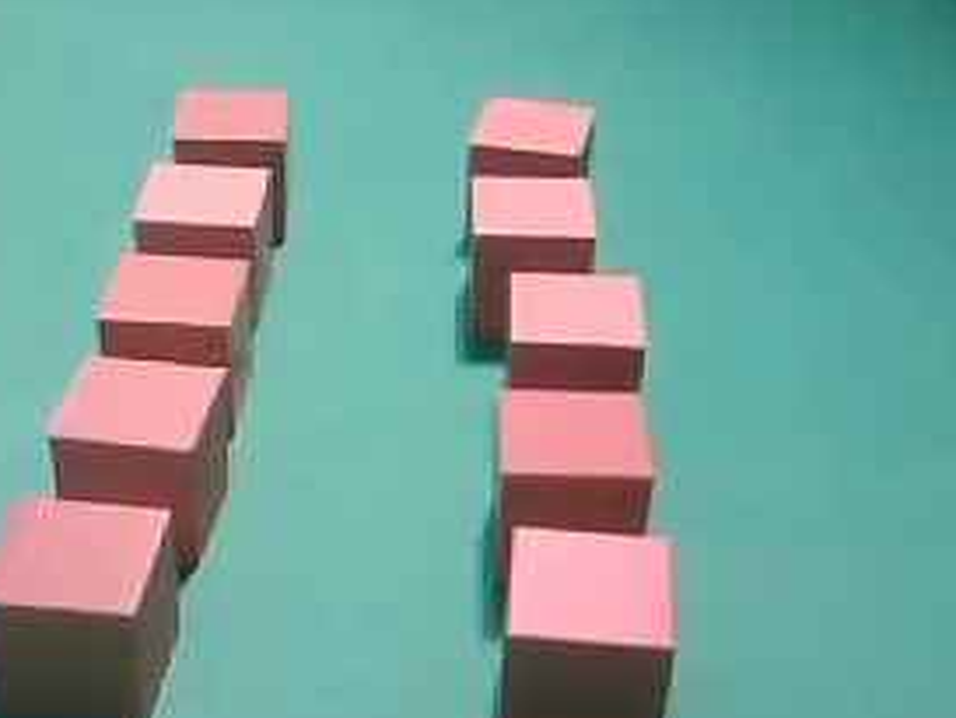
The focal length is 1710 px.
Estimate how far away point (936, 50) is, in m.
0.57
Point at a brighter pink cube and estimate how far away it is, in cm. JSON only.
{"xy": [527, 222], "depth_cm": 41.6}
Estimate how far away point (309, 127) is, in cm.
51.5
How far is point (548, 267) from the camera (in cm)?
41.6
